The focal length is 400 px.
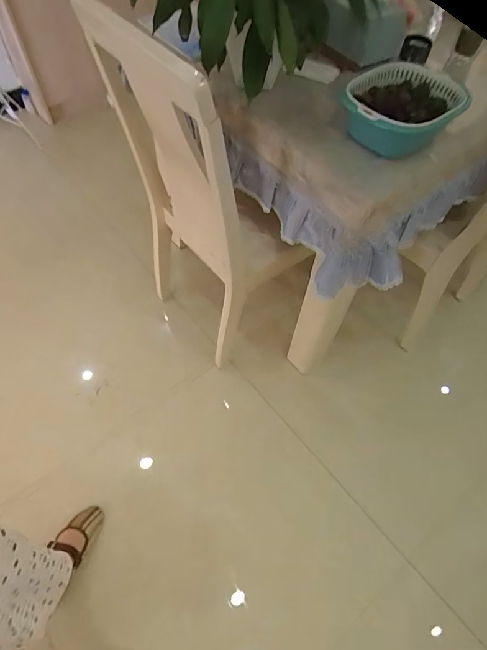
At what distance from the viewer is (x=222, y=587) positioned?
1087mm

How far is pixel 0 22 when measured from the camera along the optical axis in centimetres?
171.3

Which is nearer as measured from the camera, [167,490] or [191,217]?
[191,217]

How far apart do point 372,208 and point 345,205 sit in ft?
0.171

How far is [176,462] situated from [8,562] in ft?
2.093

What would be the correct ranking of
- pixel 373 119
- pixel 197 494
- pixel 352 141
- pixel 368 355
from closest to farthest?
pixel 373 119
pixel 352 141
pixel 197 494
pixel 368 355

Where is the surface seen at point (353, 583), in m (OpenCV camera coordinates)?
(0.287, 0.678, 1.056)

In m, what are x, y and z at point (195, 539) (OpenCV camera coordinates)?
(-0.138, 0.612, 1.153)

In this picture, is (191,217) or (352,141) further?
(191,217)

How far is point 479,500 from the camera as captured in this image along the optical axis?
1.150m

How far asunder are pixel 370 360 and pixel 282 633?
0.803 meters

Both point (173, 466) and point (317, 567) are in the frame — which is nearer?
point (317, 567)

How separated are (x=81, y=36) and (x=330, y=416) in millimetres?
1677

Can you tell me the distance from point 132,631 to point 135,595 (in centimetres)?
7.8

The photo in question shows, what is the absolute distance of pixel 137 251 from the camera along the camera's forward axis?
172.5cm

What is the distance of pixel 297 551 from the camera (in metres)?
1.117

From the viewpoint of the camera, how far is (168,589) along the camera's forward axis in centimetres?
108.3

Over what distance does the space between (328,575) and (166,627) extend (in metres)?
0.440

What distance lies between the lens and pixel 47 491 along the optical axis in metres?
1.268

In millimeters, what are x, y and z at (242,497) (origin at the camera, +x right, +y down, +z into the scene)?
(-3, 515, 1204)

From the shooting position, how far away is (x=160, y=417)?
1332 mm

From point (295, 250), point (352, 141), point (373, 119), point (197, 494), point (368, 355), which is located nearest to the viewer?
point (373, 119)

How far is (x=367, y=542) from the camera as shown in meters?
1.093
